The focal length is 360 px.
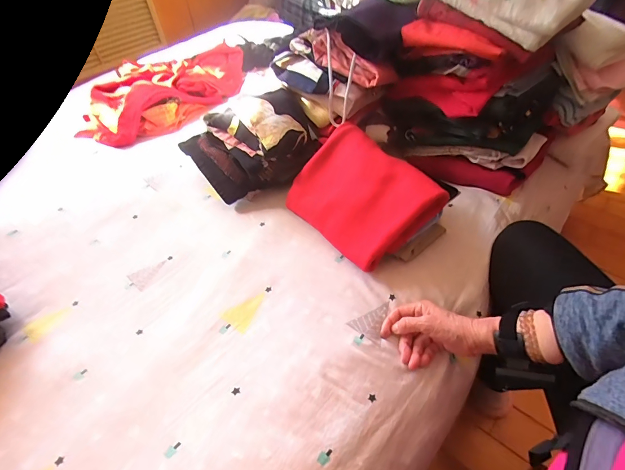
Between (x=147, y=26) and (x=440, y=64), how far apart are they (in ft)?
7.55

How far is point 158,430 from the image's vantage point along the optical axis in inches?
18.28

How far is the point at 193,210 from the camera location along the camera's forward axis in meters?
0.78

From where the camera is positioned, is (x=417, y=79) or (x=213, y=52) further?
(x=213, y=52)

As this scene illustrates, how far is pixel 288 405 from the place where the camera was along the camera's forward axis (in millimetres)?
470

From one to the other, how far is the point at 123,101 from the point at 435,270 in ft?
3.26

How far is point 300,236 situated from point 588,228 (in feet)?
3.34

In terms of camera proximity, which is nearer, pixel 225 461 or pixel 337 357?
pixel 225 461

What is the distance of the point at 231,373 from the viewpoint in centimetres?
51.3

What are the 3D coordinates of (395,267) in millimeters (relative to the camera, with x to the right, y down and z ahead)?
(142, 55, 617)

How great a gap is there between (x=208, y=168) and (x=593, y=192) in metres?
1.07

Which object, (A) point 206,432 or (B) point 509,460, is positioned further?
(B) point 509,460

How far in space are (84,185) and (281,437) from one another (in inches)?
29.01

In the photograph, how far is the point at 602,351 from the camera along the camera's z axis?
37.4cm

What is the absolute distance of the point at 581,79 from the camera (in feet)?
2.11

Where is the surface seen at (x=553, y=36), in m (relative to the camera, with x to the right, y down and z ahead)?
(0.372, -0.306, 0.559)

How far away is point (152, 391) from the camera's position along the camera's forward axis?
1.659 feet

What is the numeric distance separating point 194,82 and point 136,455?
105.6cm

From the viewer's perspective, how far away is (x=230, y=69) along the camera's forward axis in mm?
1276

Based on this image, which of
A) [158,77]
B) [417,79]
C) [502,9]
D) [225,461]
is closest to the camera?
[225,461]

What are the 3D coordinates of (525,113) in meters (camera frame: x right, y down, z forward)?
(0.388, -0.222, 0.660)

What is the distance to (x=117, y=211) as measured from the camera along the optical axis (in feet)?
2.53

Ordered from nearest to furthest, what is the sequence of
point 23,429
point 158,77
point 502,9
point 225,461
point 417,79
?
point 225,461 → point 23,429 → point 502,9 → point 417,79 → point 158,77
